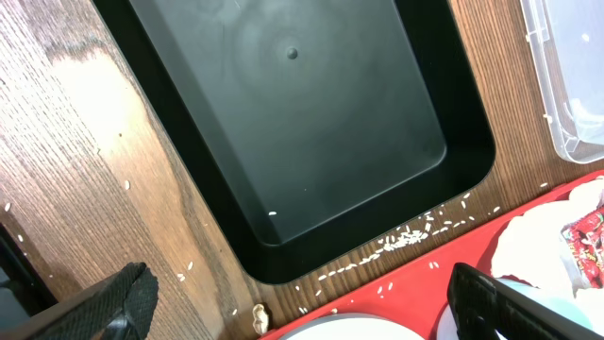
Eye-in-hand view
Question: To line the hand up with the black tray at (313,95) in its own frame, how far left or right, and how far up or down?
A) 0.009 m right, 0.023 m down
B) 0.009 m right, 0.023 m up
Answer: B

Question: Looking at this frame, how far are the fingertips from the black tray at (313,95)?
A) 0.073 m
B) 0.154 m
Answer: B

